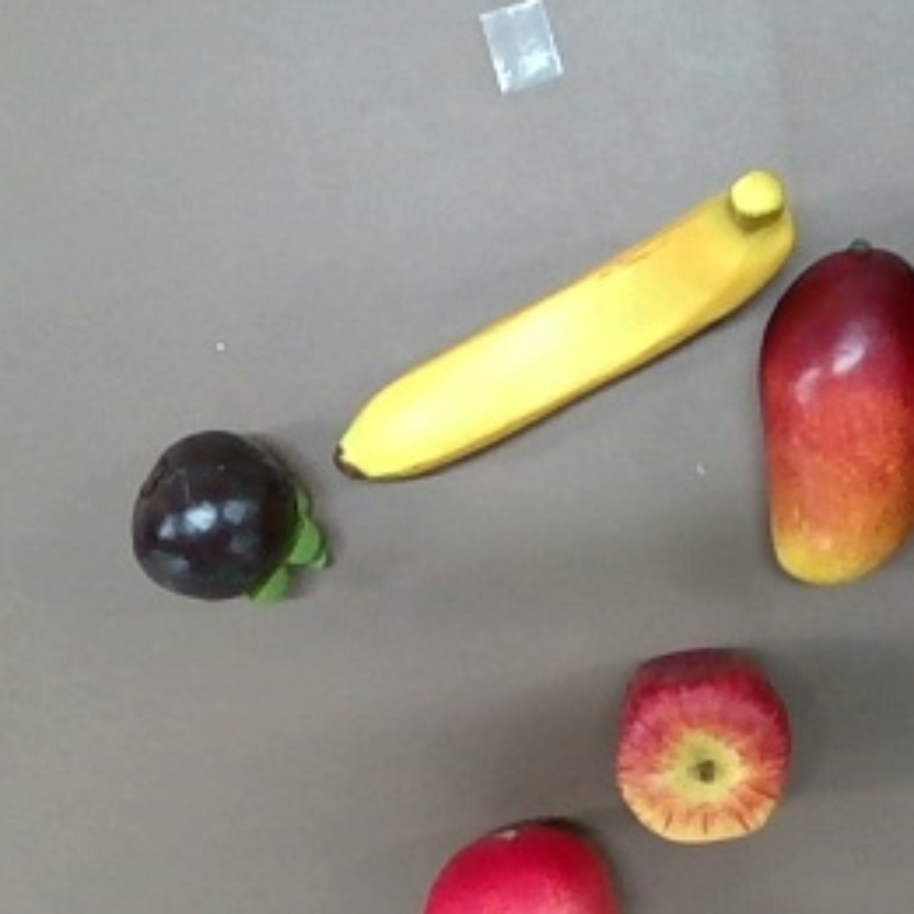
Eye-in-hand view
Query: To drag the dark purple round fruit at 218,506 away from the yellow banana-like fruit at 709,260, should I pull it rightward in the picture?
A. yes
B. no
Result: B
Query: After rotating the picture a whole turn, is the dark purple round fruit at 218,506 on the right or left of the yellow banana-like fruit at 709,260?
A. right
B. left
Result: B
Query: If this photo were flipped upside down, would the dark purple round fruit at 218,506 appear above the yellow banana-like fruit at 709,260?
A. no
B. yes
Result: B
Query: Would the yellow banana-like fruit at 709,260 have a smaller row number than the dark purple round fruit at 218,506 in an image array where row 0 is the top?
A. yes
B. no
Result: A
